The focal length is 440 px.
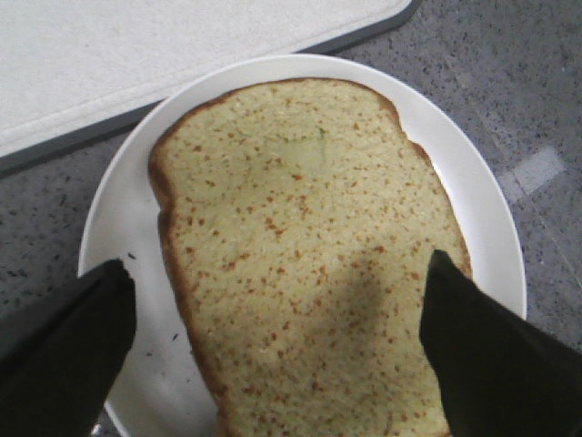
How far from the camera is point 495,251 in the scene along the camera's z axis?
210mm

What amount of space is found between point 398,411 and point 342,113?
0.376ft

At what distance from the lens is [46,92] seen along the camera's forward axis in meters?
0.175

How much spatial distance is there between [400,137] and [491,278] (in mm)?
79

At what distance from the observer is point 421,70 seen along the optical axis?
0.238 meters

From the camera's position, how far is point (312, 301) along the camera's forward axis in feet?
0.519

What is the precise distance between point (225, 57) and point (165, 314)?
0.113 m

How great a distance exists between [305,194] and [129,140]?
0.217ft

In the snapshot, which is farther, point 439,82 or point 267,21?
point 439,82

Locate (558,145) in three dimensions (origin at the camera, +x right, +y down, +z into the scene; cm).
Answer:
(15.0, -3.0, 25.2)

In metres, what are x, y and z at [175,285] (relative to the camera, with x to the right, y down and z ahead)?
(-0.040, 0.029, 0.151)

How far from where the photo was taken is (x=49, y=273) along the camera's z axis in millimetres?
165

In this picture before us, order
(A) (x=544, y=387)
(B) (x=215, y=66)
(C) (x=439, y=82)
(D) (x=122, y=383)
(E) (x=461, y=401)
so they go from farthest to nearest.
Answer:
(C) (x=439, y=82), (B) (x=215, y=66), (D) (x=122, y=383), (E) (x=461, y=401), (A) (x=544, y=387)

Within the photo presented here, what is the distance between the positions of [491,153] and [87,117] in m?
0.196

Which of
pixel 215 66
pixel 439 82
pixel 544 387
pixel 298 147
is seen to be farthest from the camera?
pixel 439 82

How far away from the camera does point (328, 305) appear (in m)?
0.160

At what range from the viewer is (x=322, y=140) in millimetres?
178

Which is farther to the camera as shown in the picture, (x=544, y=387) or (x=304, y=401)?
(x=304, y=401)

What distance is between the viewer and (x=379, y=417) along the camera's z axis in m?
0.155

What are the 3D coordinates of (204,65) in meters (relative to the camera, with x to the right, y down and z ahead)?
(-0.039, -0.058, 0.197)

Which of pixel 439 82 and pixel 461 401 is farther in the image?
pixel 439 82

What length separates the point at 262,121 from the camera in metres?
0.173

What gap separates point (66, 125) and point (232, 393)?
11.7 cm
